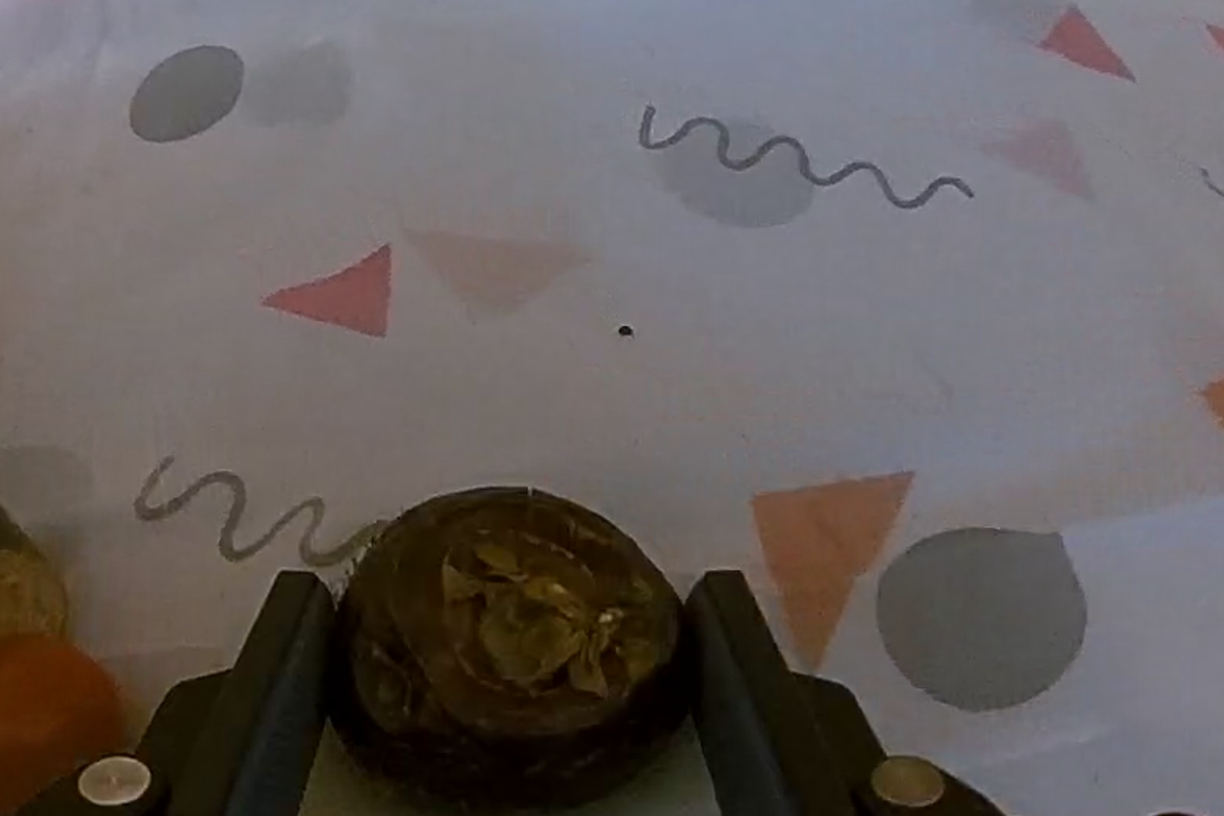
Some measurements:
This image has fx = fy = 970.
Question: Distance of the tomato from the lens?
A) 10 cm
B) 6 cm
Answer: A)

Question: What would you say the width of the dark brown round fruit located at <514, 663> is?
A) 1 cm
B) 2 cm
C) 4 cm
Answer: C)

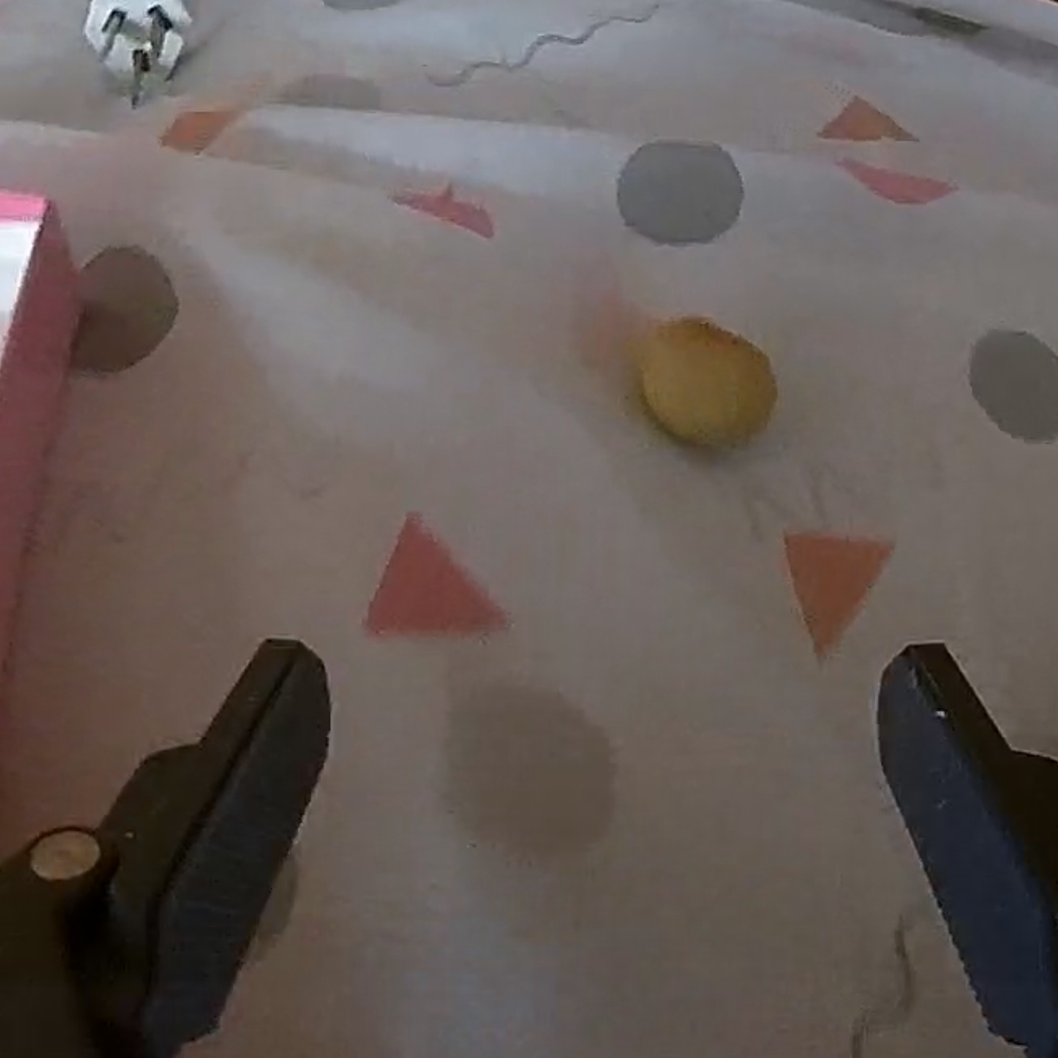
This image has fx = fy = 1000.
Question: Distance of the small yellow fruit located at <703, 381> from the lens?
A) 20 cm
B) 13 cm
Answer: A)

Question: What would you say the width of the small yellow fruit located at <703, 381> is?
A) 3 cm
B) 2 cm
C) 5 cm
Answer: A)

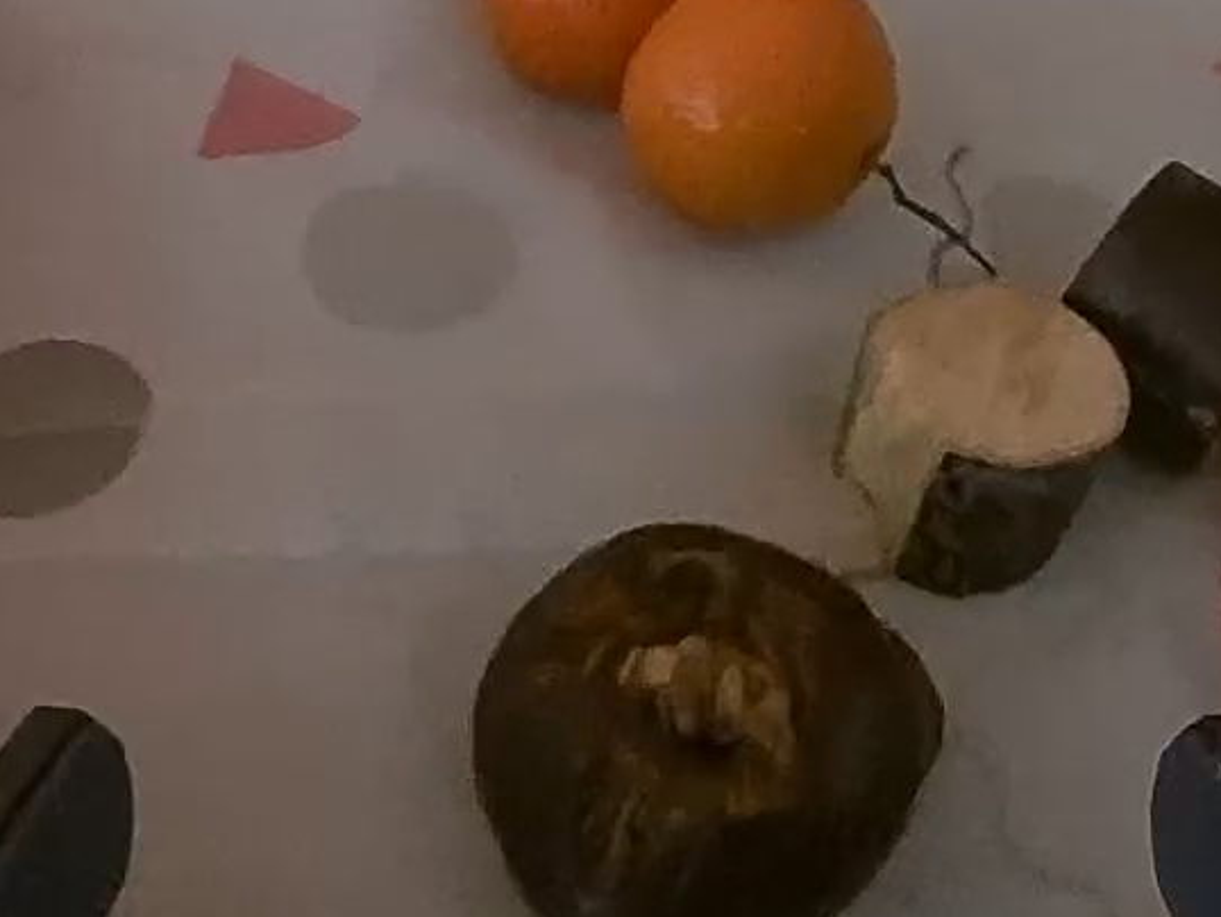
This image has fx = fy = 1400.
Question: Distance of the dark brown round fruit located at <709, 736> from the lens?
A) 13 cm
B) 6 cm
C) 3 cm
D) 27 cm
Answer: A)

